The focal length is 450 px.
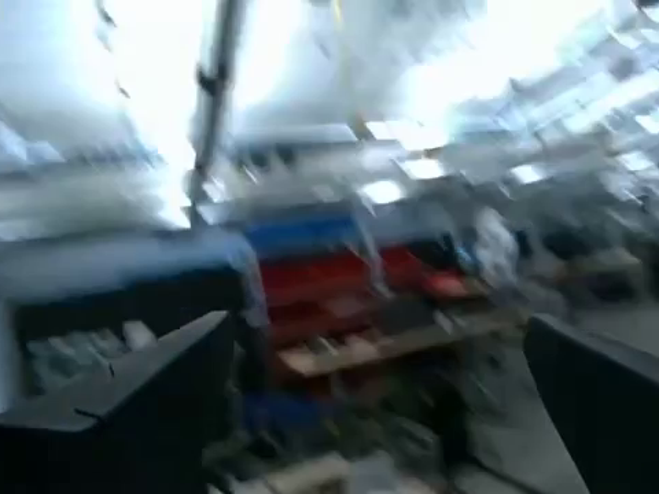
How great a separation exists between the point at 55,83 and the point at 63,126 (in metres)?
0.367

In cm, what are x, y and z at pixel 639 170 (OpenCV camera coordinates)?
(234.4, -57.7, 329.5)

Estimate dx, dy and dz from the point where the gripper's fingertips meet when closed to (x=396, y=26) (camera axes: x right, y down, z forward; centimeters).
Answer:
(35.8, -124.3, 234.7)

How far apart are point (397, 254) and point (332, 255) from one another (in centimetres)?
52.0

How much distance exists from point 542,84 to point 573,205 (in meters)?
0.968

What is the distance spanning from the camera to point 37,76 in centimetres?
229.5

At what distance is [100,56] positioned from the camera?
2242 millimetres

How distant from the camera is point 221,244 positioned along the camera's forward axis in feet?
11.017

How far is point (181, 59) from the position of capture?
7.644 feet

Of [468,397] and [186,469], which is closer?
[186,469]

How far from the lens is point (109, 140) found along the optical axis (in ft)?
9.300

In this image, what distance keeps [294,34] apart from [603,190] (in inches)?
103.03

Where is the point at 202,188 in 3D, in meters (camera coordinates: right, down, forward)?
(-0.925, -0.425, 3.260)

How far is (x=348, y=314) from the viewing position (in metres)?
3.401

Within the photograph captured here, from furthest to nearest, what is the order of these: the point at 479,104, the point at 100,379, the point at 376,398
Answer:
the point at 479,104 > the point at 376,398 > the point at 100,379

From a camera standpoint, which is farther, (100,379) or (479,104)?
(479,104)

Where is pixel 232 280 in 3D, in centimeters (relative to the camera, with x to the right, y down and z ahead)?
(-71.7, 25.0, 331.6)

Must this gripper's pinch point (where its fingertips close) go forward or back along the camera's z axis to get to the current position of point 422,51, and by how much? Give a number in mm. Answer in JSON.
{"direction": "forward", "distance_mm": 2551}

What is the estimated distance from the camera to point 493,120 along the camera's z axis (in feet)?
11.508

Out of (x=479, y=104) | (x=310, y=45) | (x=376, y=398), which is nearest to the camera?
(x=310, y=45)

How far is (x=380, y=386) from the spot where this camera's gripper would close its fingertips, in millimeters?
2988

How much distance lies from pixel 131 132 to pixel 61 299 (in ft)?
4.190

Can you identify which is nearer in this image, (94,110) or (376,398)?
(94,110)

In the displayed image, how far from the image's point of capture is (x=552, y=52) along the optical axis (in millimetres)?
2863

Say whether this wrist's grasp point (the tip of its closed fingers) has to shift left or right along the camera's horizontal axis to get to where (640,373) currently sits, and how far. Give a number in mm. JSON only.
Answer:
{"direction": "right", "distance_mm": 38}

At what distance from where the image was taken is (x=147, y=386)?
71mm

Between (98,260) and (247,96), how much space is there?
158.3 centimetres
